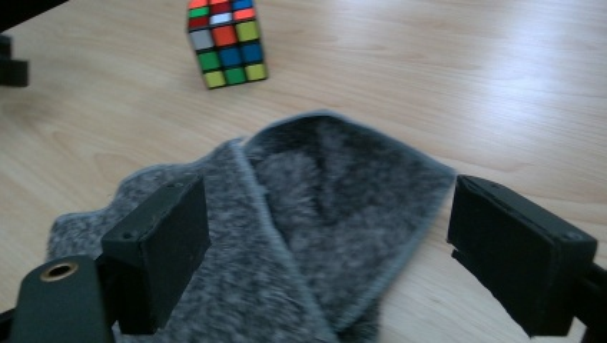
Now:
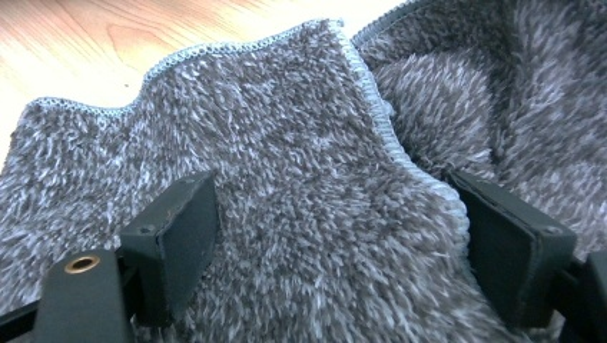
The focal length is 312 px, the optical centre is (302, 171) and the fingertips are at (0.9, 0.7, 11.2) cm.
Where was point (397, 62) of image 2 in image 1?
[270, 156]
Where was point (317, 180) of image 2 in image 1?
[221, 238]
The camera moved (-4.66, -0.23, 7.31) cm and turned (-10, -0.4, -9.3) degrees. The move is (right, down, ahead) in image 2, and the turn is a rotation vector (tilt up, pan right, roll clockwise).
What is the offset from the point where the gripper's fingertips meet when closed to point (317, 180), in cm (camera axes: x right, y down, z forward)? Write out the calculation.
Same point in image 1: (221, 238)
Lens distortion: small
With the camera's turn undone = (221, 238) rotated by (10, 0.4, 9.3) degrees = (220, 169)
Disparity in x = 220 − 317 = -97 px
Pixels from centre = 220 − 302 = -82 px
Depth = (focal length × move right − pixels from centre × move ahead) ÷ disparity = (312 × (-4.66) − (-82) × 7.31) ÷ (-97) = (-1453.92 − (-599.42)) ÷ (-97) = -854.5 ÷ (-97) = 8.8 cm
Right of the camera = (x − centre x) × depth ÷ focal length = (317 − 302) × 8.8 ÷ 312 = 0.4 cm
Down from the camera = (y − centre y) × depth ÷ focal length = (180 − 171) × 8.8 ÷ 312 = 0.3 cm
From the fingertips = (right, down, depth) − fingertips = (0.4, 0.3, 8.8) − (0.9, 0.7, 11.2) = (-0.5, -0.4, -2.4) cm
Between the fingers? maybe
